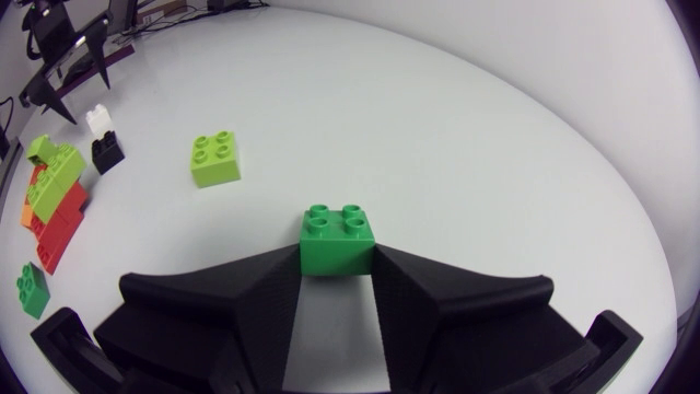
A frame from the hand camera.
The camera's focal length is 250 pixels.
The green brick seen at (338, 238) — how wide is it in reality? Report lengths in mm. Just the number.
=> 32
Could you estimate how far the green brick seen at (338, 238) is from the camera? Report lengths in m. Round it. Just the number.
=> 0.10
